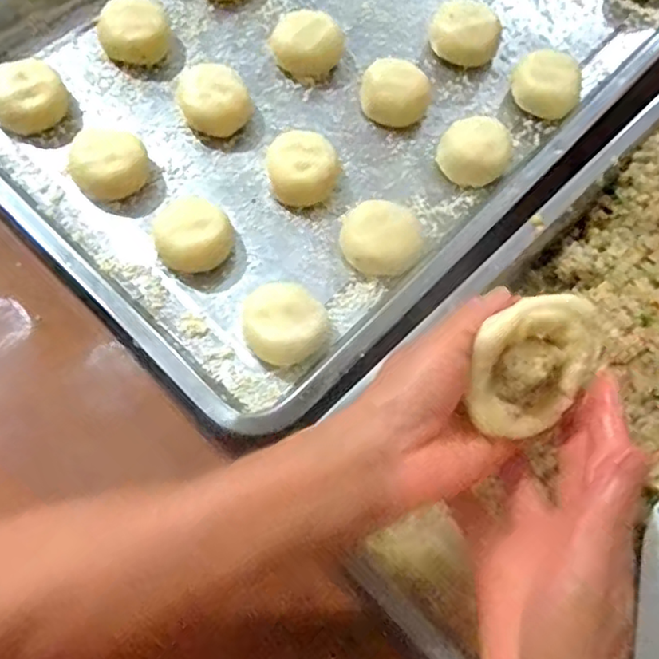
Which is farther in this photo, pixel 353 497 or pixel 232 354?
pixel 232 354

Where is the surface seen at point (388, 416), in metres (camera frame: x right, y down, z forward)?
(0.025, 0.036, 0.263)

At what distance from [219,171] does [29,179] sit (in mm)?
133

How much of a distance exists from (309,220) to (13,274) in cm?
20.5

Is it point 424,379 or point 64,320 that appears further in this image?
point 64,320

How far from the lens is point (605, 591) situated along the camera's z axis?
22.1cm

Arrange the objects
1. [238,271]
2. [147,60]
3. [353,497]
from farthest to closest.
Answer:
[147,60], [238,271], [353,497]

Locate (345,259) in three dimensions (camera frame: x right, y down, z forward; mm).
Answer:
(11, -48, 438)

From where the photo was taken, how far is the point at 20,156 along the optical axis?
1.498 feet

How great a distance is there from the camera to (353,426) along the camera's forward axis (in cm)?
26.5

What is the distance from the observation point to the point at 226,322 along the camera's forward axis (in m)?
0.416

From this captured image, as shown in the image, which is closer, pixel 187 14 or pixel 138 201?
pixel 138 201

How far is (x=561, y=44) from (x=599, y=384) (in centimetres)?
36.7

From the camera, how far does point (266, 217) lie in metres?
0.453

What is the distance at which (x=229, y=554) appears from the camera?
255 millimetres

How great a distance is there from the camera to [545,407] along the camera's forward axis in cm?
29.6

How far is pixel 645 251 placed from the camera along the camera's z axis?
0.427 m

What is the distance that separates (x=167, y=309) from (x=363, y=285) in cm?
13.2

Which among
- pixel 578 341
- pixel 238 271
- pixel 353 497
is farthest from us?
pixel 238 271

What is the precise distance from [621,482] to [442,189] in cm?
28.7

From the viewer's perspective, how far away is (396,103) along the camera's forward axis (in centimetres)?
47.9

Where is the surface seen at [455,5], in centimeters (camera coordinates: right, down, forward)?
(9.8, -25.1, 49.3)

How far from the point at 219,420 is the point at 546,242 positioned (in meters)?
0.242
